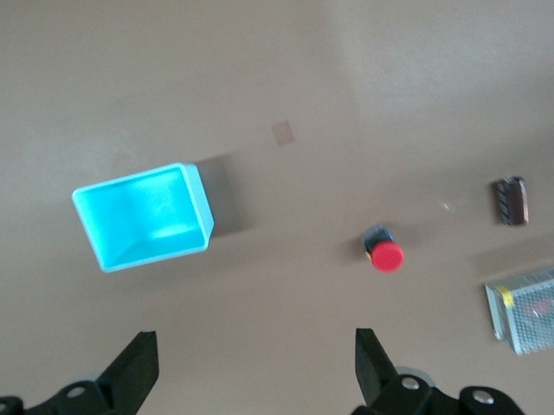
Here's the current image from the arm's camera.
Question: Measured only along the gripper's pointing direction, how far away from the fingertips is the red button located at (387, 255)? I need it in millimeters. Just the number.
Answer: 240

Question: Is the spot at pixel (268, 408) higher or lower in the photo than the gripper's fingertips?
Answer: lower

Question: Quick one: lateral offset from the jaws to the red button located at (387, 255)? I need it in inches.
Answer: right: 5.5

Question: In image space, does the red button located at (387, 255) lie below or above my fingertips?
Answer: above

